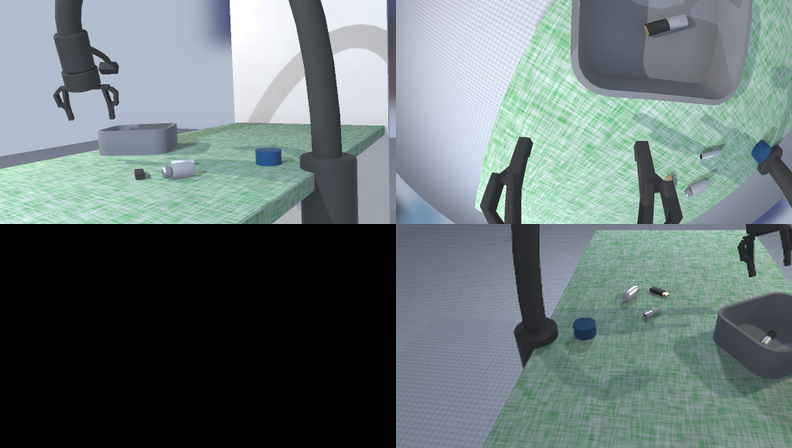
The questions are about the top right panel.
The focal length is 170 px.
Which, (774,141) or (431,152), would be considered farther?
(431,152)

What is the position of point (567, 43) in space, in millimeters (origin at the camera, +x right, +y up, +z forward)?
(-31, 79, 184)

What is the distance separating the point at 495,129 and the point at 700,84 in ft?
1.02

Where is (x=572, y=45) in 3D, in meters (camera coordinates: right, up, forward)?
(-0.017, 0.054, 0.131)

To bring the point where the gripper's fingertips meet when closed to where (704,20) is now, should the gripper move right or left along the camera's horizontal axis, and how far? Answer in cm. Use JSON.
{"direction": "right", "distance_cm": 14.4}

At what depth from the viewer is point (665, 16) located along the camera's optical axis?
0.526ft

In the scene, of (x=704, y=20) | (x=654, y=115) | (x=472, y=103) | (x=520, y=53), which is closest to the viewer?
(x=704, y=20)

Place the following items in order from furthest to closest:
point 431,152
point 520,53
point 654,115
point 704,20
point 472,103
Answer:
1. point 431,152
2. point 472,103
3. point 520,53
4. point 654,115
5. point 704,20

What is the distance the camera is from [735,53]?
13.3 centimetres

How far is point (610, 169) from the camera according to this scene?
27.0 cm

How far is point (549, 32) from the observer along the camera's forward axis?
17.8 cm

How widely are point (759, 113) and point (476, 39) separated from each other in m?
1.16

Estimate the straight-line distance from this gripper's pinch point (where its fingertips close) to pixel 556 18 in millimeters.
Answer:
140

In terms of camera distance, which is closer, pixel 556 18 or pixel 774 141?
pixel 556 18

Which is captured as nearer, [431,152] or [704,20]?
[704,20]

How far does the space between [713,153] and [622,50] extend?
236mm

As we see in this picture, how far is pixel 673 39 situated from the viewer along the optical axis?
0.17 meters

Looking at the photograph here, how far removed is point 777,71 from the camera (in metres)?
0.17

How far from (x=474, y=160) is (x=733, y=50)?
1634mm

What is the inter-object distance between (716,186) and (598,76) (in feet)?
1.22

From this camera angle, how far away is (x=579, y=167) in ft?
0.89

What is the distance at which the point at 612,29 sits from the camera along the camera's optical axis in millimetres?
172

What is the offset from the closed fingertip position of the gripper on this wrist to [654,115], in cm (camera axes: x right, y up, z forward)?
(9.2, 2.1, 8.7)

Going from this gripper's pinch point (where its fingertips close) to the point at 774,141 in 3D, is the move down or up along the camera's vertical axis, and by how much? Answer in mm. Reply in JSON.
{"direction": "down", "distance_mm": 48}

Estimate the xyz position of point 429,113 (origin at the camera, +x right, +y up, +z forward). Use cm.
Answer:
(-139.2, -1.0, 96.4)

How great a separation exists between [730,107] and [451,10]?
1.29m

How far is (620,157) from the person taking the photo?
0.847ft
